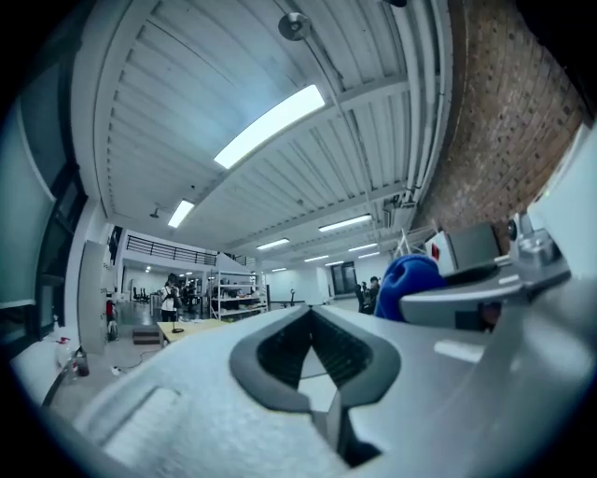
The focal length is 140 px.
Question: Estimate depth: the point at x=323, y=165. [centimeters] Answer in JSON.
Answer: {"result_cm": 181.9}

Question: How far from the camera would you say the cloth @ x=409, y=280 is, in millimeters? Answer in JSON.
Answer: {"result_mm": 108}

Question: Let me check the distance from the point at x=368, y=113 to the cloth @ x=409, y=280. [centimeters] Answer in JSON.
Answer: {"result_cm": 176.2}

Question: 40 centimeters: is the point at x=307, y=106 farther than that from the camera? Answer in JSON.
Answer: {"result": true}

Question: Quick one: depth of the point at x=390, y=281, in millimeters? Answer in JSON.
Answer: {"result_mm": 125}

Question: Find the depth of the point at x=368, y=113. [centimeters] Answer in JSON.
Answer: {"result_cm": 110.1}

